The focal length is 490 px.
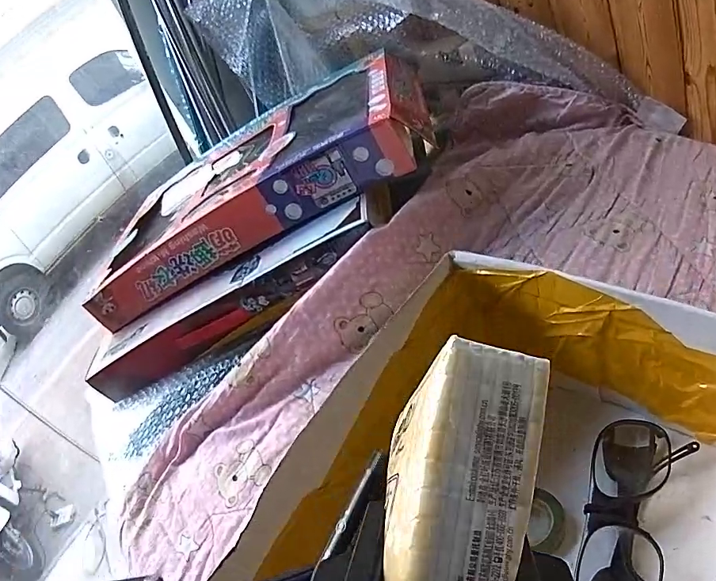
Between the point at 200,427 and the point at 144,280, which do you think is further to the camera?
the point at 144,280

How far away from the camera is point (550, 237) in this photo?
45.2cm

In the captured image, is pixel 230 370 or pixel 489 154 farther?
pixel 489 154

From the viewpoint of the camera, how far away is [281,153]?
21.79 inches

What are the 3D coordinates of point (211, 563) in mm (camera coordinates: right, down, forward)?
(-134, 222, 355)

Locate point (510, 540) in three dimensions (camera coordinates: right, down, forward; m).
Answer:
(0.027, 0.046, 0.078)

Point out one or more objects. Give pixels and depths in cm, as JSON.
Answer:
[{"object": "green tape roll", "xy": [548, 519], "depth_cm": 25.7}, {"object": "beige tissue pack", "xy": [465, 487], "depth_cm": 8.3}]

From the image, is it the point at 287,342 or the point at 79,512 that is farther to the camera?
the point at 79,512

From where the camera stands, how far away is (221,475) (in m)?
0.42

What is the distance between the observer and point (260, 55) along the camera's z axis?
72.8 cm

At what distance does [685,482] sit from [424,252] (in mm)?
314

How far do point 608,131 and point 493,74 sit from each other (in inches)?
6.82

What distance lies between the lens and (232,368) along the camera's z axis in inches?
19.55

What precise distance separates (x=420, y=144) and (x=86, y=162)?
4669mm

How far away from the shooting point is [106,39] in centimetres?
342.6

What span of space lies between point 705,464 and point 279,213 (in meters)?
0.46

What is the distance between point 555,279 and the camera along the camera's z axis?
253 millimetres

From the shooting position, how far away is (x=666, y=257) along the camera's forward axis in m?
0.37
